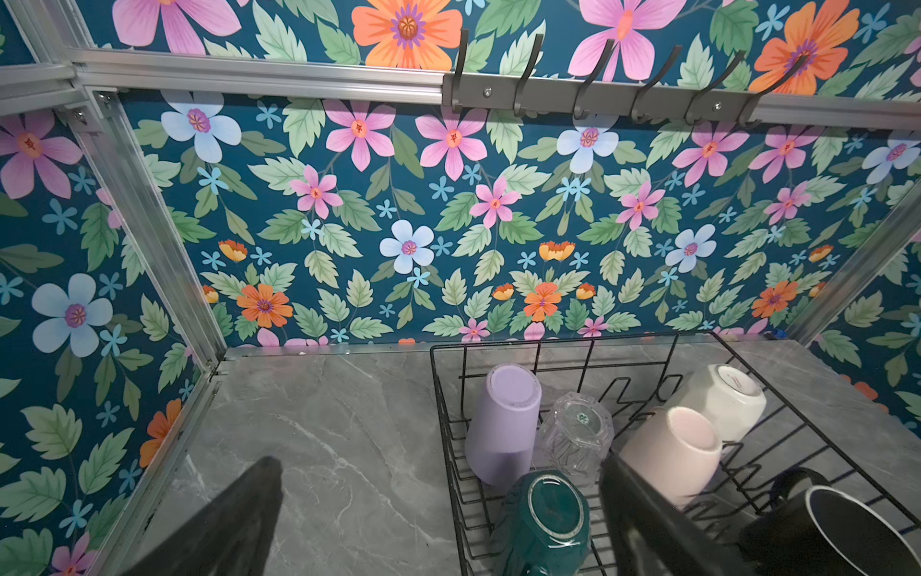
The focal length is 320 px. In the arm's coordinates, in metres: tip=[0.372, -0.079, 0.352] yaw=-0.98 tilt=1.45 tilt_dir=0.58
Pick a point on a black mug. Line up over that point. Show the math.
Black mug: pixel (820, 534)
Going straight down, the gripper lands: below the image
Gap right in the image ≈ 0.349 m
Gap up in the image ≈ 0.071 m
Image right, in the arm's axes = (cos(yaw), sin(yaw)) = (cos(-0.98), sin(-0.98)) = (0.557, -0.830)
Image up, in the arm's axes = (-sin(yaw), cos(yaw)) = (0.830, 0.557)
Move = gap right * image right + gap up * image up = 0.349 * (0.557, -0.830) + 0.071 * (0.830, 0.557) = (0.253, -0.250) m
Goal = tip + move = (0.372, -0.079) + (0.253, -0.250) = (0.625, -0.329) m
Length of the move = sqrt(0.253^2 + (-0.250)^2) = 0.356 m
Lined up before moving (within 0.02 m)? 0.356 >= 0.02, so no
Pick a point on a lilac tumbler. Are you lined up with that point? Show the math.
Lilac tumbler: pixel (503, 425)
Going straight down, the gripper lands: below the image
Gap right in the image ≈ 0.083 m
Gap up in the image ≈ 0.162 m
Image right, in the arm's axes = (cos(yaw), sin(yaw)) = (cos(-0.98), sin(-0.98)) = (0.557, -0.830)
Image up, in the arm's axes = (-sin(yaw), cos(yaw)) = (0.830, 0.557)
Move = gap right * image right + gap up * image up = 0.083 * (0.557, -0.830) + 0.162 * (0.830, 0.557) = (0.181, 0.021) m
Goal = tip + move = (0.372, -0.079) + (0.181, 0.021) = (0.553, -0.058) m
Length of the move = sqrt(0.181^2 + 0.021^2) = 0.182 m
Lined up (within 0.02 m)? 0.182 >= 0.02, so no
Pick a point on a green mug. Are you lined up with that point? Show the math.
Green mug: pixel (542, 534)
Going straight down, the gripper lands: below the image
Gap right in the image ≈ 0.098 m
Gap up in the image ≈ 0.065 m
Image right, in the arm's axes = (cos(yaw), sin(yaw)) = (cos(-0.98), sin(-0.98)) = (0.557, -0.830)
Image up, in the arm's axes = (-sin(yaw), cos(yaw)) = (0.830, 0.557)
Move = gap right * image right + gap up * image up = 0.098 * (0.557, -0.830) + 0.065 * (0.830, 0.557) = (0.109, -0.045) m
Goal = tip + move = (0.372, -0.079) + (0.109, -0.045) = (0.481, -0.124) m
Length of the move = sqrt(0.109^2 + (-0.045)^2) = 0.118 m
Lined up (within 0.02 m)? 0.118 >= 0.02, so no
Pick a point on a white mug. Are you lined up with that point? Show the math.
White mug: pixel (721, 390)
Going straight down, the gripper lands: below the image
Gap right in the image ≈ 0.354 m
Gap up in the image ≈ 0.206 m
Image right, in the arm's axes = (cos(yaw), sin(yaw)) = (cos(-0.98), sin(-0.98)) = (0.557, -0.830)
Image up, in the arm's axes = (-sin(yaw), cos(yaw)) = (0.830, 0.557)
Move = gap right * image right + gap up * image up = 0.354 * (0.557, -0.830) + 0.206 * (0.830, 0.557) = (0.368, -0.179) m
Goal = tip + move = (0.372, -0.079) + (0.368, -0.179) = (0.740, -0.258) m
Length of the move = sqrt(0.368^2 + (-0.179)^2) = 0.409 m
Lined up (within 0.02 m)? 0.409 >= 0.02, so no
